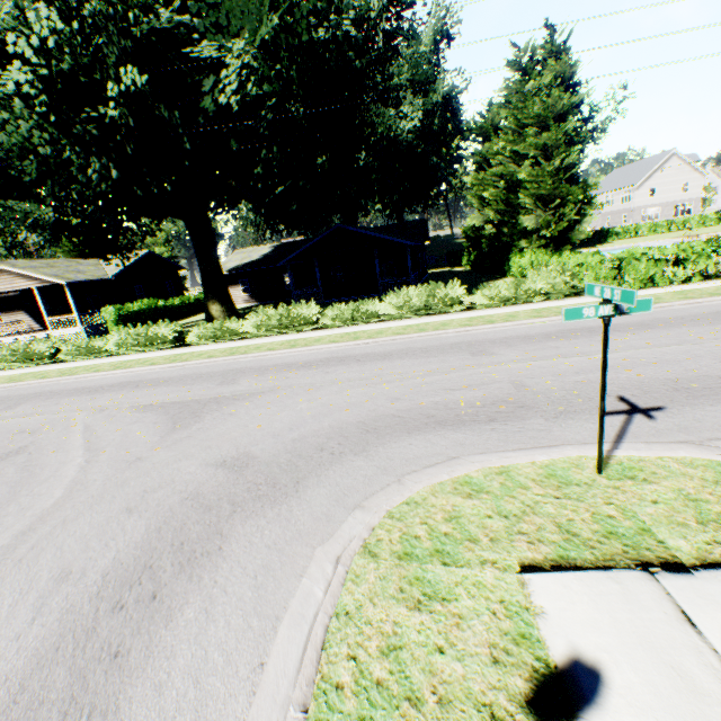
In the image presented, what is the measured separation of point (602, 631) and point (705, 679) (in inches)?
24.3

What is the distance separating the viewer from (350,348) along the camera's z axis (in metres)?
13.7

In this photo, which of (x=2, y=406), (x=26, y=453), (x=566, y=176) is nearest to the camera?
(x=26, y=453)

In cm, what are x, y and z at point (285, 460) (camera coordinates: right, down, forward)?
(-134, 178, 645)

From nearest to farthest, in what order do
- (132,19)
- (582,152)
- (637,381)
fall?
(637,381)
(132,19)
(582,152)

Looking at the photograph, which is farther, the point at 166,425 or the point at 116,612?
the point at 166,425

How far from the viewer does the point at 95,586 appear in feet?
14.1

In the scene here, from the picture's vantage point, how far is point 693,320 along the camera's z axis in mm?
10938

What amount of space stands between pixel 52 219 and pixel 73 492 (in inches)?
663

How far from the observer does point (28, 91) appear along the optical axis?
11.8m

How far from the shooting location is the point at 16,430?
33.0 ft

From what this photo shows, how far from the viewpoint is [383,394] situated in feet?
28.7

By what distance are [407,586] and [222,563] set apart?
7.41ft

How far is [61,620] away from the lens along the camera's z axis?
12.9 ft

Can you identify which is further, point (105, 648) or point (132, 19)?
point (132, 19)

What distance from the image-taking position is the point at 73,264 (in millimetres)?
31531

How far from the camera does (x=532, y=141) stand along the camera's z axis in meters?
24.4

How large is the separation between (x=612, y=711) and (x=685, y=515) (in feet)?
8.07

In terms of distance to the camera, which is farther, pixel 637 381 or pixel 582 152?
pixel 582 152

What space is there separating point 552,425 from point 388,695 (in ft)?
16.4

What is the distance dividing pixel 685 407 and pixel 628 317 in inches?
295

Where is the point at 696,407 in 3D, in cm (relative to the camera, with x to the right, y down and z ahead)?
(577, 80, 618)

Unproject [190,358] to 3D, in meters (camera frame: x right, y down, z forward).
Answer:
(-7.32, -0.07, 15.57)
